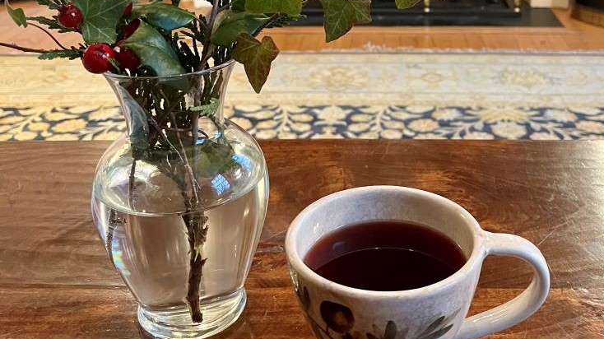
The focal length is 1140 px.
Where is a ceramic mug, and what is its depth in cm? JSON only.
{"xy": [399, 319], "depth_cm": 51.8}
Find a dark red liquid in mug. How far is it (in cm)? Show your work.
Position in the image: (384, 257)
Endpoints: (305, 257), (465, 257)
Apparent span = 465 - 305 = 160 px
Actual span ~ 8.0 cm
Distance from the camera = focal length * actual span / apparent span = 1140 * 8.0 / 160 = 57.0 cm
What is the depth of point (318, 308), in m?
0.529
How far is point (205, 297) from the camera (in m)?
0.626
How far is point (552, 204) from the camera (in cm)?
75.9
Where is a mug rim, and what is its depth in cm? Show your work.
Position in the image: (383, 294)
Endpoints: (285, 243), (481, 243)
Apparent span = 481 - 285 = 196 px
Actual span ~ 9.2 cm
Distance from the camera = focal length * actual span / apparent span = 1140 * 9.2 / 196 = 53.5 cm
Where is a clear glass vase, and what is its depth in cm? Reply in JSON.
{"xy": [180, 203], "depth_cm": 59.3}
